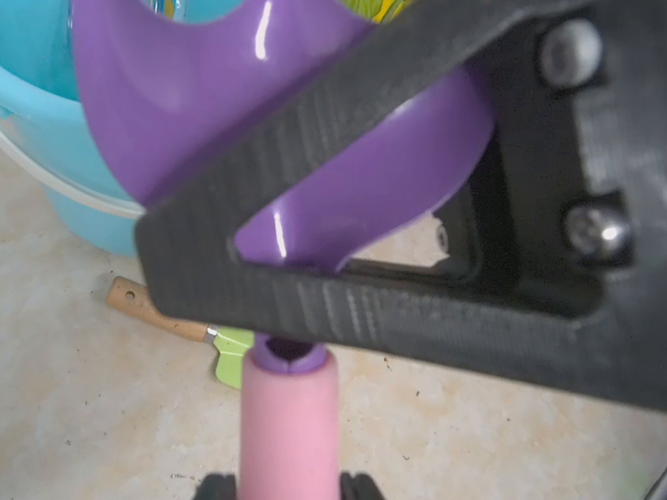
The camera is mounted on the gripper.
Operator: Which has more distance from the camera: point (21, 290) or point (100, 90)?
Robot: Point (21, 290)
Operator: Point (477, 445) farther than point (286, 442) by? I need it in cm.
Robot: Around 31.8 cm
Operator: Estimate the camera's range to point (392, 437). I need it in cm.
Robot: Around 36.7 cm
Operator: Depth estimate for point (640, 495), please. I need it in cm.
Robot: Around 42.3 cm
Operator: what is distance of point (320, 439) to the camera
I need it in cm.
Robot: Around 7.5 cm
